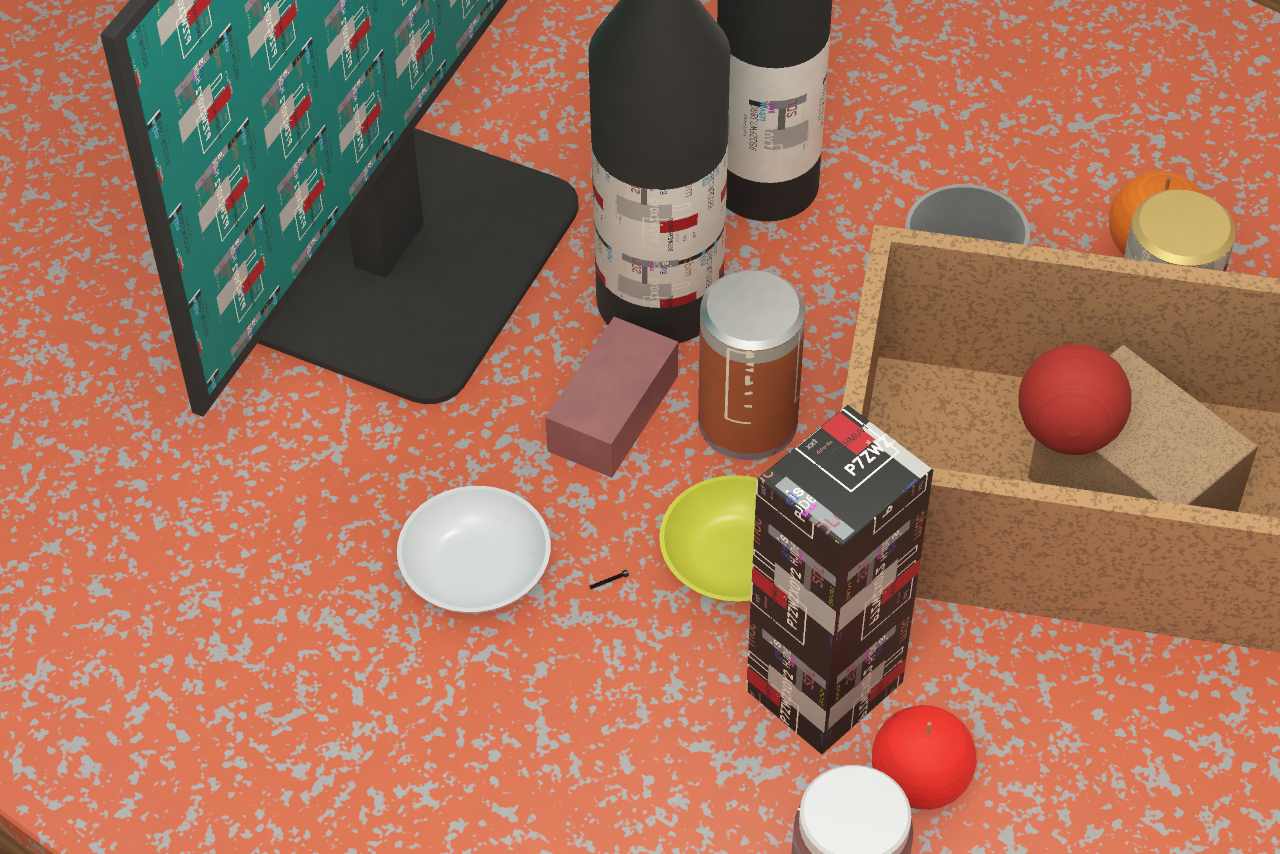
The camera is separated from the can at [750, 364] by 1.56m.
The camera is separated from the block at [612, 397] by 1.63m.
The camera is separated from the box at [835, 576] by 1.36m.
